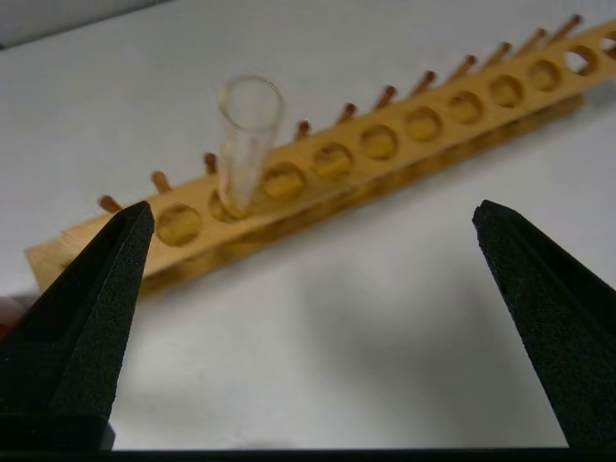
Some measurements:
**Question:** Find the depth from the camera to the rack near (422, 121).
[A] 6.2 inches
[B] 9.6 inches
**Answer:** B

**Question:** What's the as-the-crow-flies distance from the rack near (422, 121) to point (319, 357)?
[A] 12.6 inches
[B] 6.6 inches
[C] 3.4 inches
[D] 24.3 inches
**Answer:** B

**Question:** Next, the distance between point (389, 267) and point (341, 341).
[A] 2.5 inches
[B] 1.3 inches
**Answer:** A

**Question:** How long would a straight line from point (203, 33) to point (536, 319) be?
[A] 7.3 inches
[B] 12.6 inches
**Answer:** B

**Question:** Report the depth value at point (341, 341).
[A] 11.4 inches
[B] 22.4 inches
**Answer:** A

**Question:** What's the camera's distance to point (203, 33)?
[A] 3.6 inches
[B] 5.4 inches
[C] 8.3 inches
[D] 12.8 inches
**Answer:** D

